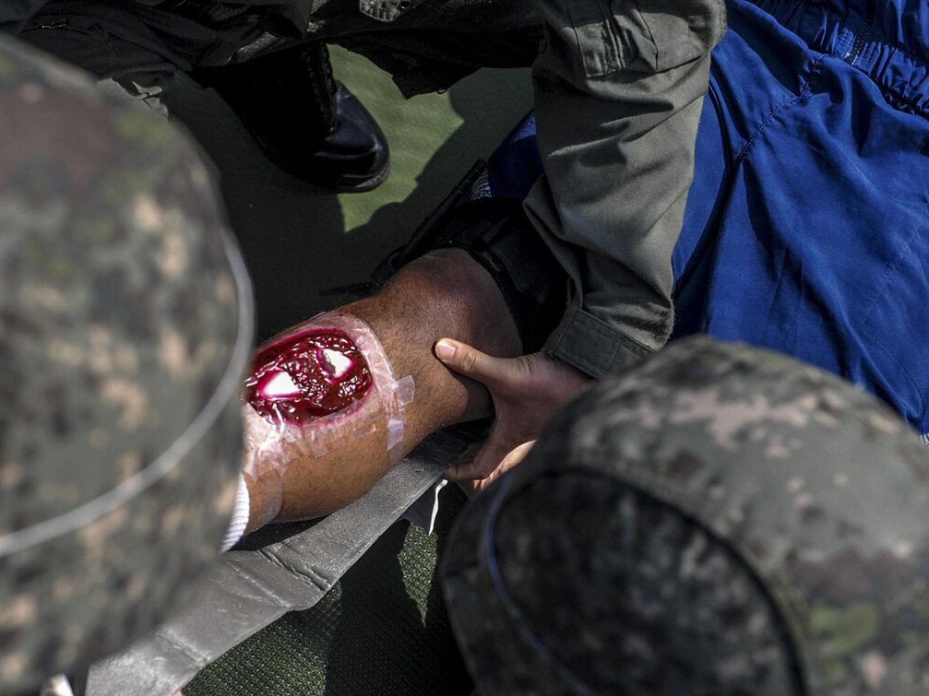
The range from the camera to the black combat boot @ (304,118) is 5.2 ft.
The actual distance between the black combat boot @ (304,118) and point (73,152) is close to 2.9 ft.
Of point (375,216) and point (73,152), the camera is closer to point (73,152).
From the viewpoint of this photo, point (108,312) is 2.4 ft away.
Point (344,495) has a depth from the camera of 4.3 ft.
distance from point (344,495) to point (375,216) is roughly 1.4 ft
